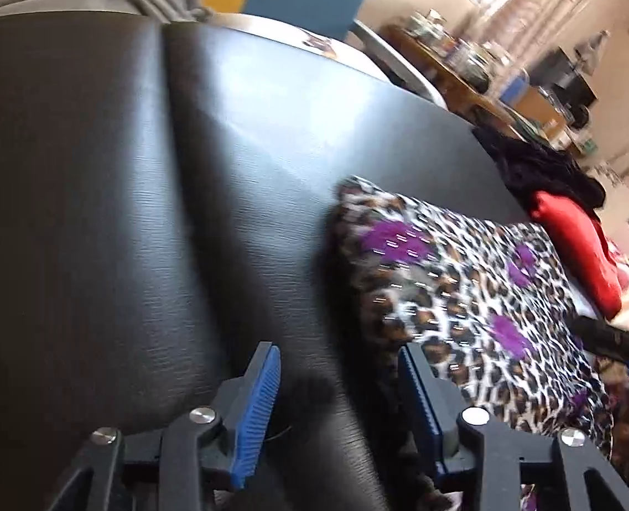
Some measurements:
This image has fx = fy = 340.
the depth at the spot at column 471, row 507? [centimetres]
Maybe 4.7 cm.
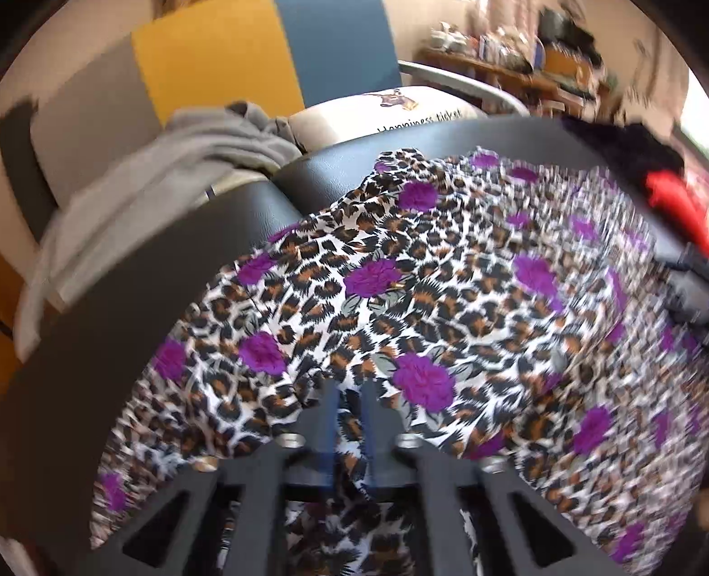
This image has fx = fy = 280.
the depth at the spot at column 484, row 240? [centimetres]
Maybe 19.0 cm.
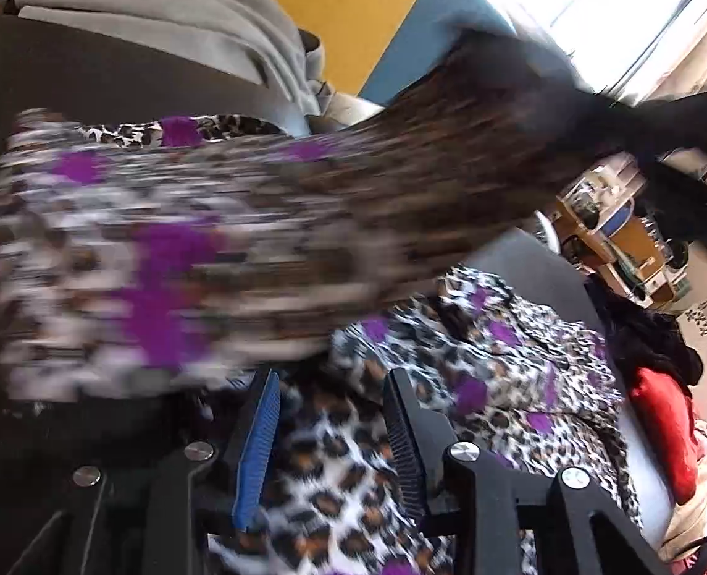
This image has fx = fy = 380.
the depth at the spot at column 527, row 21? [centimetres]
Maybe 105.3 cm.
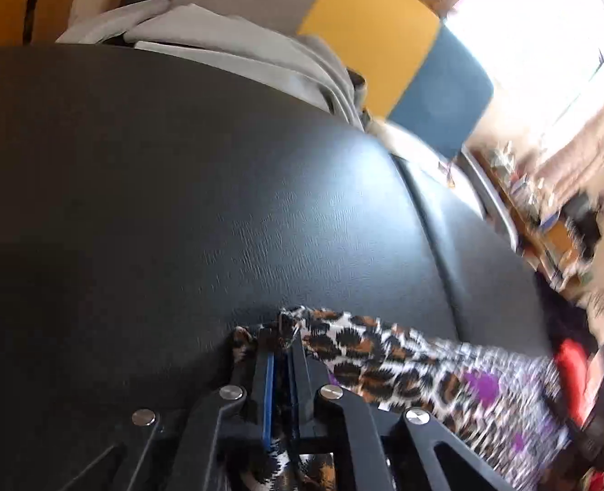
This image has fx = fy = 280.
the depth at the spot at column 91, row 303? [centimetres]
Maybe 9.1 cm.
